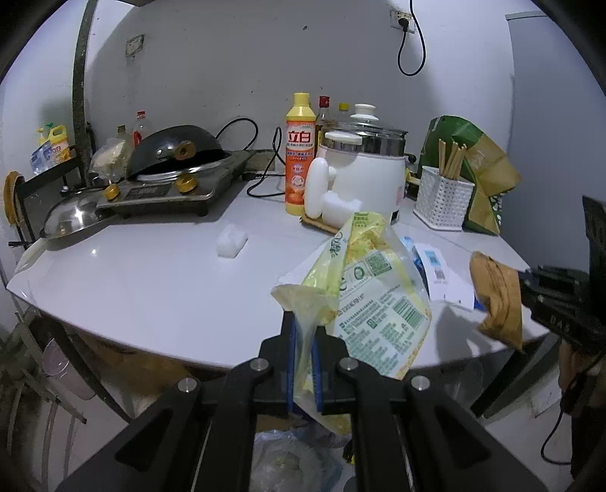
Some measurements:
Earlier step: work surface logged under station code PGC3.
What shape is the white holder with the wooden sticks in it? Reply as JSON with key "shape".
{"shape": "square tub, slightly wider at the top"}
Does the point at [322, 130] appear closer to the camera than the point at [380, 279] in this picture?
No
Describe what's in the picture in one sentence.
Black gripper jaws hold a crumpled plastic wrapper over a white table with a stove and wok, bottles, a pot and a basket of sticks, while another black gripper at the right holds a brown packet.
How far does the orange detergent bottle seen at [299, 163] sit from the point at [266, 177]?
12.5 inches
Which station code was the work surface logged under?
PGC3
